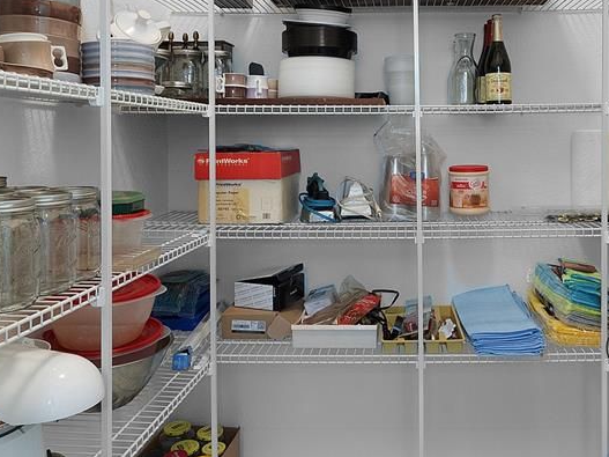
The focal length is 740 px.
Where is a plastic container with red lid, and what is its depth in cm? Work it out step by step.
Pixel: (120, 312)
Edge pixels: (59, 344), (163, 289)
Size in the image = sqrt((163 - 59)^2 + (344 - 289)^2) = 118 px
True size: about 21.4 cm
Distance = focal length * true size / size in the image = 740 * 21.4 / 118 = 134.2 cm
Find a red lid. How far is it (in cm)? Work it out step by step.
Pixel: (121, 349)
Edge pixels: (54, 349), (166, 334)
Size in the image = sqrt((166 - 54)^2 + (349 - 334)^2) = 113 px
True size: about 21.9 cm
Distance = focal length * true size / size in the image = 740 * 21.9 / 113 = 143.4 cm
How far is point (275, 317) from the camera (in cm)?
187.8
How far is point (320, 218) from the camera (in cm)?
184.9
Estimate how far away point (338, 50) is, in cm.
187.0
